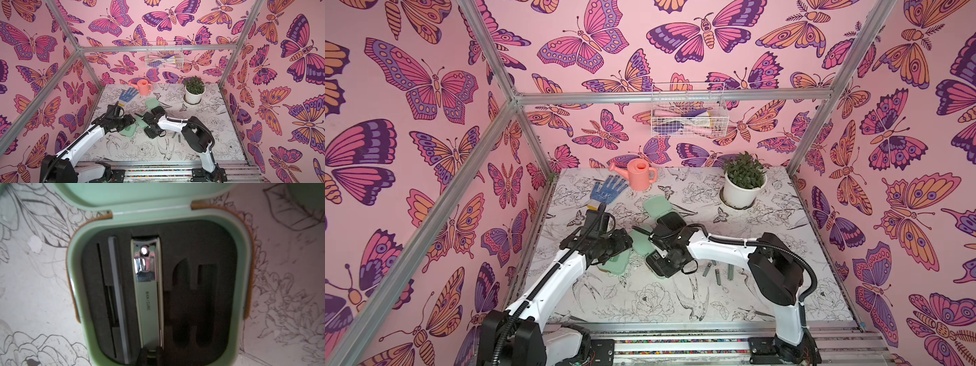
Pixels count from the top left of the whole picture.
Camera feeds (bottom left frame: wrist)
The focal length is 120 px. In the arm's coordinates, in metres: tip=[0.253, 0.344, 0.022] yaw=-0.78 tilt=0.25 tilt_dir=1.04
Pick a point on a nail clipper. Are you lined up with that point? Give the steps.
Nail clipper: at (147, 296)
Where the gripper would land: (152, 354)
Offset right in the image ≈ -0.003 m
Offset up in the image ≈ 0.046 m
Image right, in the arm's axes = (cos(yaw), sin(yaw)) = (cos(-0.78), sin(-0.78)) = (0.711, -0.703)
Image up, in the arm's axes = (-sin(yaw), cos(yaw)) = (0.703, 0.711)
Move = offset right × image right + offset up × image up = -0.003 × (0.711, -0.703) + 0.046 × (0.703, 0.711) = (0.030, 0.035) m
Goal = tip + move = (0.253, 0.344) + (0.030, 0.035) = (0.283, 0.379) m
Length of the move = √(0.030² + 0.035²) = 0.046 m
Lined up (within 0.02 m)? 0.046 ≥ 0.02, so no
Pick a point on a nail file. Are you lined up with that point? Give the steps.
Nail file: at (118, 300)
Where the gripper would land: (152, 354)
Offset right in the image ≈ -0.025 m
Offset up in the image ≈ 0.043 m
Image right, in the arm's axes = (cos(yaw), sin(yaw)) = (cos(-0.78), sin(-0.78)) = (0.711, -0.703)
Image up, in the arm's axes = (-sin(yaw), cos(yaw)) = (0.703, 0.711)
Move = offset right × image right + offset up × image up = -0.025 × (0.711, -0.703) + 0.043 × (0.703, 0.711) = (0.012, 0.048) m
Goal = tip + move = (0.253, 0.344) + (0.012, 0.048) = (0.265, 0.392) m
Length of the move = √(0.012² + 0.048²) = 0.049 m
Lined up (within 0.02 m)? 0.049 ≥ 0.02, so no
